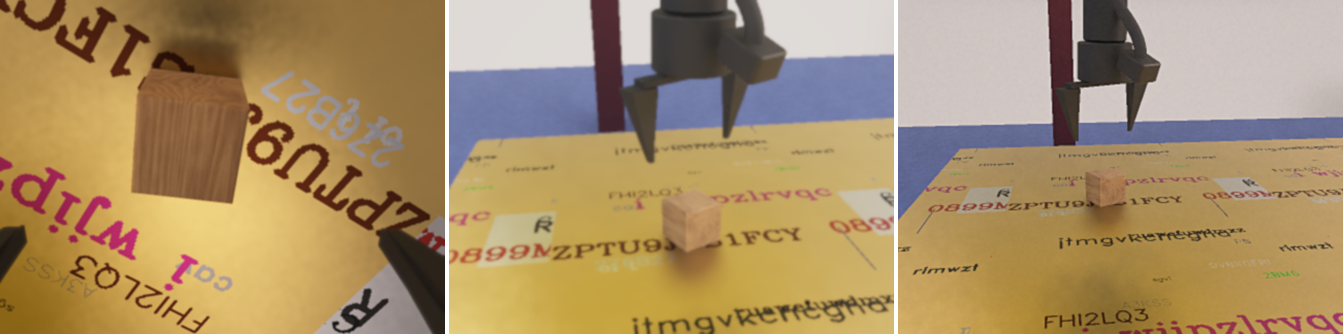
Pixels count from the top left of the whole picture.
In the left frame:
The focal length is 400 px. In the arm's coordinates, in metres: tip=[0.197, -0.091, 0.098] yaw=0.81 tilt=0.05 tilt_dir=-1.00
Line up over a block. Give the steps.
Block: pixel (189, 136)
Going straight down, the gripper lands at: (203, 141)
Error right in the picture ≈ -0.005 m
Error up in the picture ≈ 0.002 m
Picture right, in the arm's axes = (cos(yaw), sin(yaw)) = (cos(0.81), sin(0.81)) = (0.689, 0.724)
Picture up, in the arm's axes = (-sin(yaw), cos(yaw)) = (-0.724, 0.689)
Move = error right × picture right + error up × picture up = -0.005 × (0.689, 0.724) + 0.002 × (-0.724, 0.689) = (-0.005, -0.002) m
Target = tip + move = (0.197, -0.091) + (-0.005, -0.002) = (0.192, -0.093) m
Length of the move = √((-0.005)² + (-0.002)²) = 0.005 m
Lined up to begin with (within 0.02 m)? 0.005 < 0.02, so yes
